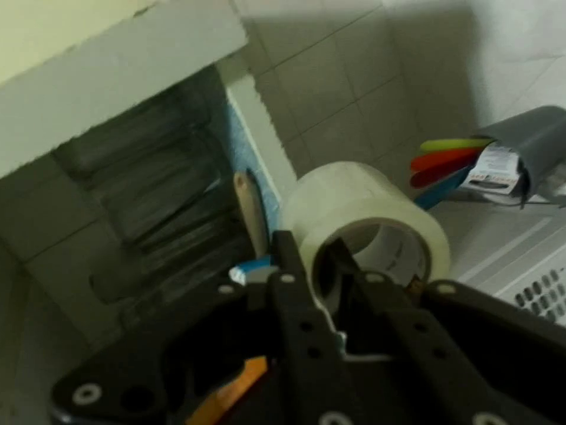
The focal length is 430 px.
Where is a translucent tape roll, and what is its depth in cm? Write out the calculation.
Pixel: (346, 204)
Edges: (298, 247), (422, 209)
Size in the image = √((422 − 298)² + (247 − 209)²) = 130 px
True size ≈ 4.5 cm
Depth = focal length × true size / size in the image = 430 × 4.5 / 130 = 14.9 cm
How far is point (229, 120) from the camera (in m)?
0.338
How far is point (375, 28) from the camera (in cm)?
64.7
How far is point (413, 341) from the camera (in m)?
0.092
